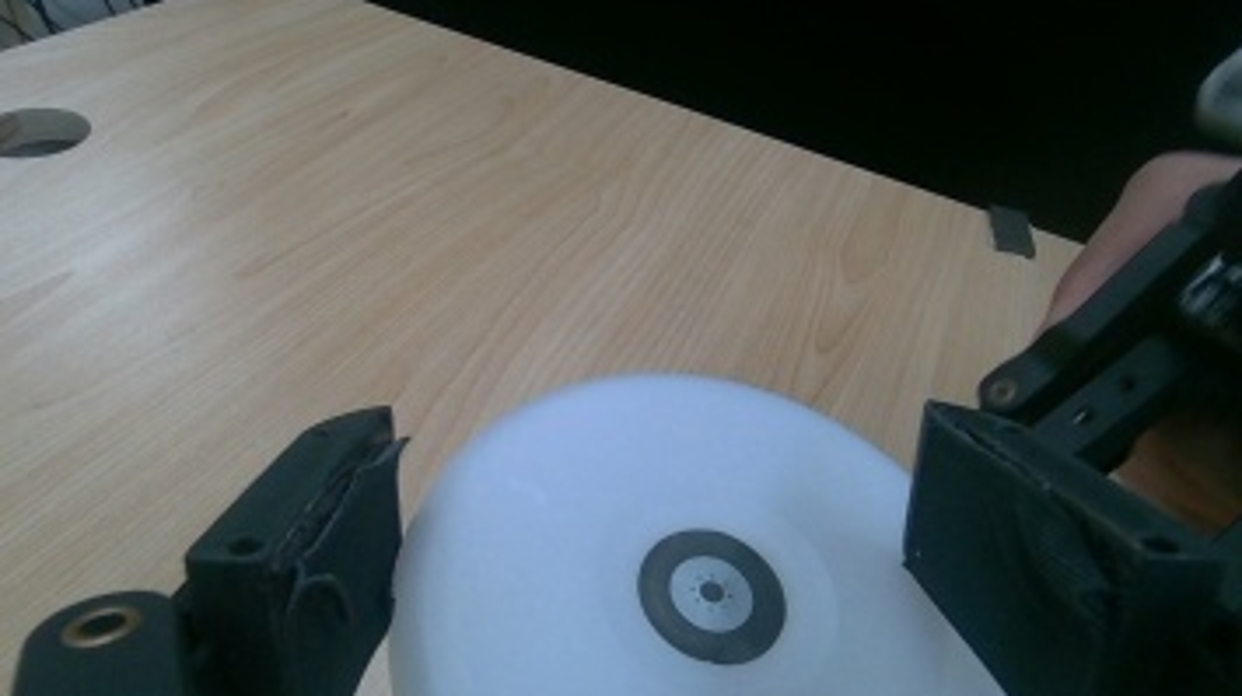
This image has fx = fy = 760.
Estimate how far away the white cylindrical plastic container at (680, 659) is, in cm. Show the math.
True size ≈ 6.0 cm
Opposite edges: (400, 603), (928, 603)
Apparent size = 928 - 400 = 528 px
Distance from the camera = focal length · true size / apparent size = 760 · 6.0 / 528 = 8.6 cm
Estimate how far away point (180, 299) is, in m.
0.294
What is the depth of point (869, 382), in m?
0.314
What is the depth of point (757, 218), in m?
0.391
